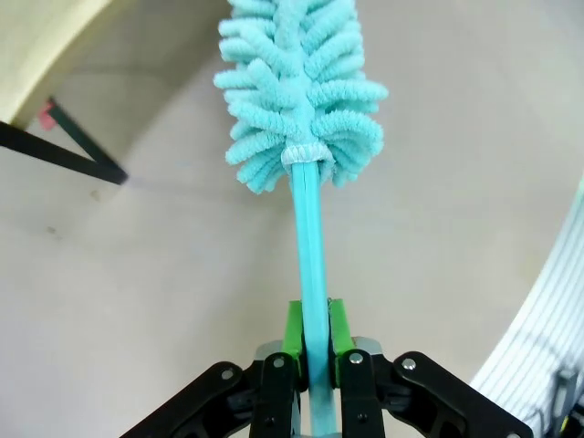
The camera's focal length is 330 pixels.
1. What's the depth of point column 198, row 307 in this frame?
26.6 cm
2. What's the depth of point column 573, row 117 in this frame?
31.9 cm
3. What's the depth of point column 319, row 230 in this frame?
11.8 cm
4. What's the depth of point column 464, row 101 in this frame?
29.7 cm
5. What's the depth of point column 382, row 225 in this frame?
28.5 cm
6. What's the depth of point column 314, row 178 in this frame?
11.4 cm
